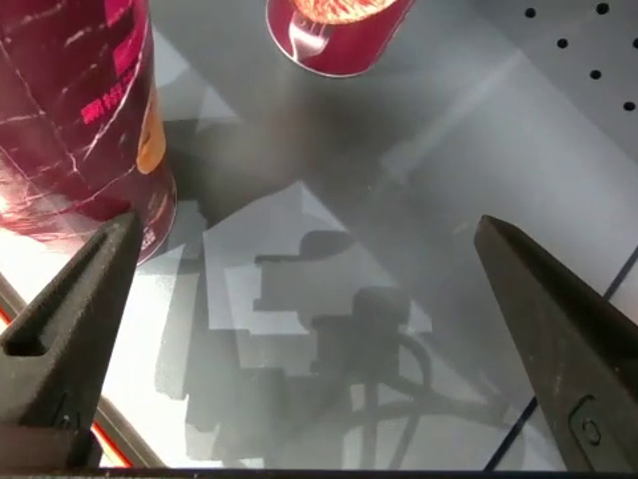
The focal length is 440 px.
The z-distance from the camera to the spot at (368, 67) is 0.242m.
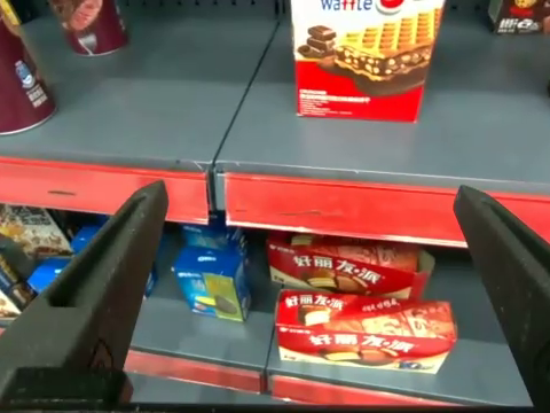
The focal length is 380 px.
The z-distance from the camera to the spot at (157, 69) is 0.405m.
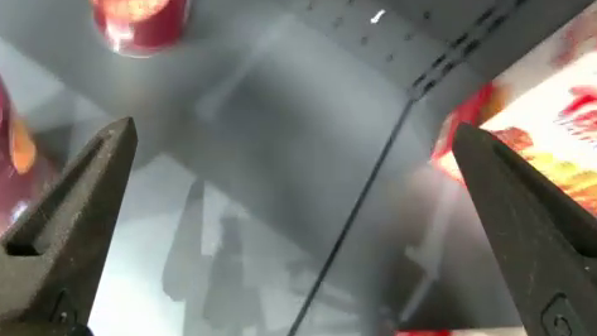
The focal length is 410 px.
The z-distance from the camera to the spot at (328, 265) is 0.278m.
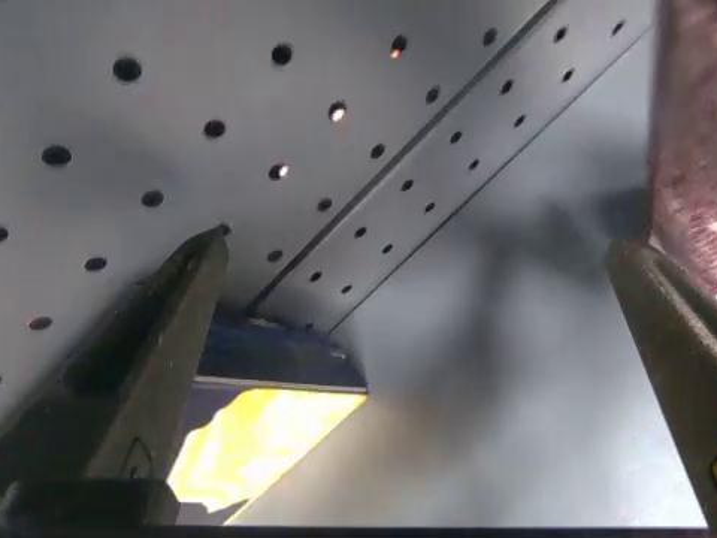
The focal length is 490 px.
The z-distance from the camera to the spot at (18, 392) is 0.154m.
